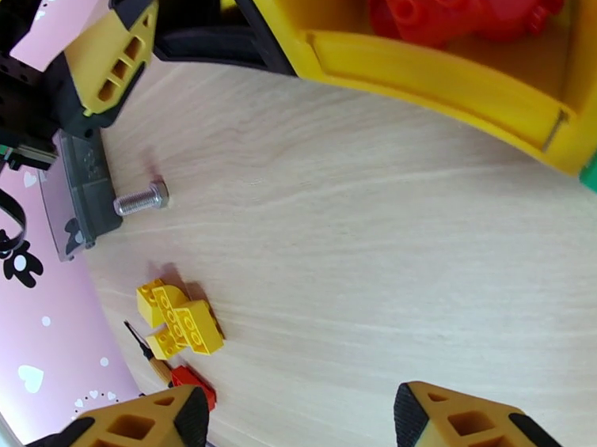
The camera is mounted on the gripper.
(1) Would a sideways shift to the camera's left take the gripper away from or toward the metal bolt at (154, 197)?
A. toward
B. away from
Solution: A
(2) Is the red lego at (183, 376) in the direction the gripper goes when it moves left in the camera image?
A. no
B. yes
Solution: B
